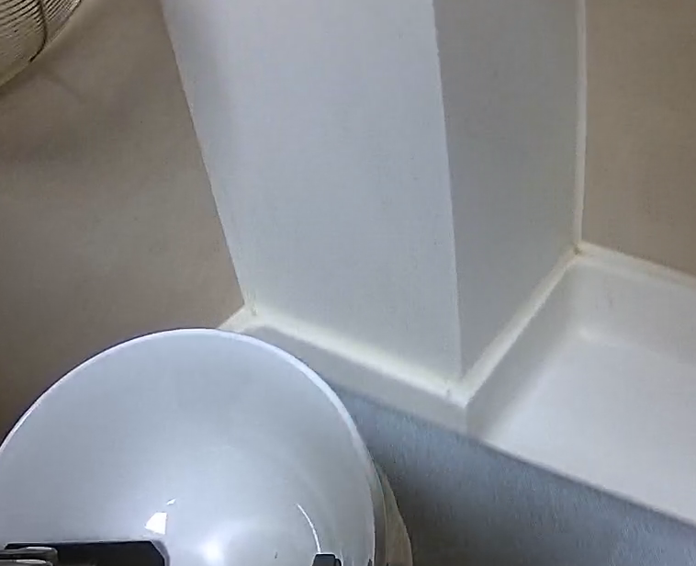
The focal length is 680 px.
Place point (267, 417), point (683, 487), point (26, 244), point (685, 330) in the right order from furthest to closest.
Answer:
point (685, 330) > point (683, 487) > point (26, 244) > point (267, 417)

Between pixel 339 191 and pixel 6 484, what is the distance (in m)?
0.204

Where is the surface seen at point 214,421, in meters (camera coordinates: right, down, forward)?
(-0.036, 0.036, 0.180)

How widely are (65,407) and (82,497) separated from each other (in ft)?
0.086

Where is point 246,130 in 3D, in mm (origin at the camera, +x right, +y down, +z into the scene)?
(-49, -76, 333)

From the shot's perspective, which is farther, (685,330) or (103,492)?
(685,330)

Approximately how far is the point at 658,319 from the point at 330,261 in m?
0.210

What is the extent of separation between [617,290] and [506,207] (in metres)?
0.127

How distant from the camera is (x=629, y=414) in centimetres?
37.7

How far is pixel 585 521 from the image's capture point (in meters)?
0.308

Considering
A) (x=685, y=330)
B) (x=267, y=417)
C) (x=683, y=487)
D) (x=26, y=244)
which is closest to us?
(x=267, y=417)

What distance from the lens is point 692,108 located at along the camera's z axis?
333 mm

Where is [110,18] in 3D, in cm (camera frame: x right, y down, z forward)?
(-10.8, -12.6, 29.1)

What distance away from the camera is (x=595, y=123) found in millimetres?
376

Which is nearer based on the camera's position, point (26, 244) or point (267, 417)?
point (267, 417)

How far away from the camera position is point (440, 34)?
24.9cm

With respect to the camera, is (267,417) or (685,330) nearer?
(267,417)

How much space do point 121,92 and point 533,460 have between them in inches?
11.22

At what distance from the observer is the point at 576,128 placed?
377mm

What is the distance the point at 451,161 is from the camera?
0.281 metres

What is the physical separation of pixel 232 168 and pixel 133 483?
207 mm

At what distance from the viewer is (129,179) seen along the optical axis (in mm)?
328

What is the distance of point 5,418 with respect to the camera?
300 mm
